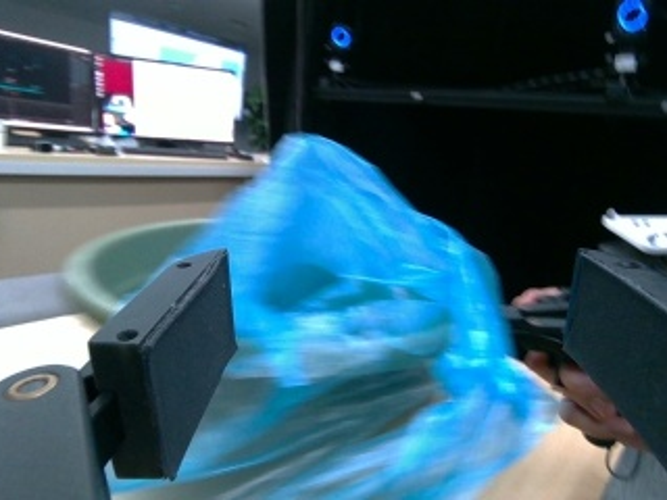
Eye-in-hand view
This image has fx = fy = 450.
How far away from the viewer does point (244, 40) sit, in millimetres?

The depth is 4956 millimetres.

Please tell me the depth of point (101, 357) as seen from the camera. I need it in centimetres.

6.8 centimetres or so.

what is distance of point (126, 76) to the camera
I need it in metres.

2.048 metres.

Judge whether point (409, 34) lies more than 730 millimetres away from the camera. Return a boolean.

true

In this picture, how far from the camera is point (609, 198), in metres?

Maybe 1.131 metres.

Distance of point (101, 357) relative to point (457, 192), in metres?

Straight line: 1.427 metres.

